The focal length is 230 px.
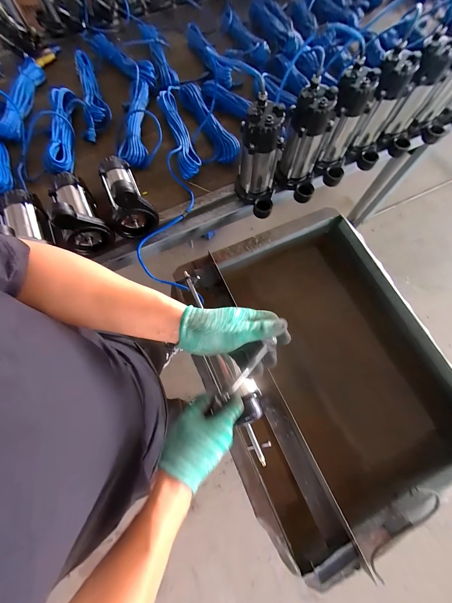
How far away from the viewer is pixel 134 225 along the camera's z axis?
66.2 cm

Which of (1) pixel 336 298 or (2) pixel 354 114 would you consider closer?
(2) pixel 354 114

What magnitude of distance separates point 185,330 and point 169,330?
0.023 meters

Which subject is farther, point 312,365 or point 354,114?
point 312,365

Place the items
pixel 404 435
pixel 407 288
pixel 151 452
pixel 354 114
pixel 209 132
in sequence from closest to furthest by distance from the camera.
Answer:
pixel 151 452 < pixel 354 114 < pixel 404 435 < pixel 209 132 < pixel 407 288

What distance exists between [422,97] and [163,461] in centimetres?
111.9

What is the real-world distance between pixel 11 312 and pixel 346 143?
0.886 m

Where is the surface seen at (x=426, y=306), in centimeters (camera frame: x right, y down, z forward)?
(138.3, 3.4, 157.1)

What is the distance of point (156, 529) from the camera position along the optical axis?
0.261 meters

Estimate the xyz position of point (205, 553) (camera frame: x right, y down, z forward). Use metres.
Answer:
(-0.099, 1.227, 1.109)

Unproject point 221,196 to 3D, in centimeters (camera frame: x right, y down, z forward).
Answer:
(-1.6, -34.2, 73.9)

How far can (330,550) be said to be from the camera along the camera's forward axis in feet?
1.492

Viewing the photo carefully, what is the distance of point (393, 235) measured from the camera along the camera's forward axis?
1651mm

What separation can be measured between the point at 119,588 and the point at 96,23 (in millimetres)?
1764

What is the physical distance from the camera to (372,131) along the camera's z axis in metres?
0.713

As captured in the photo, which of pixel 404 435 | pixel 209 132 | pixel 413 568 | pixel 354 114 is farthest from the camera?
pixel 413 568

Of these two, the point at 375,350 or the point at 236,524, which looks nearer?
the point at 375,350

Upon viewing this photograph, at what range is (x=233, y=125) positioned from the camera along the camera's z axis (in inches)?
32.75

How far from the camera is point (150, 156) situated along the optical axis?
0.745 metres

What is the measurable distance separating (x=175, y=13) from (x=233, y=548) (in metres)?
2.657

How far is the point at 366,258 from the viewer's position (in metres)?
0.699

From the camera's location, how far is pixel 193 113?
892 millimetres

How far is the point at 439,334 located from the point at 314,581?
5.317 ft
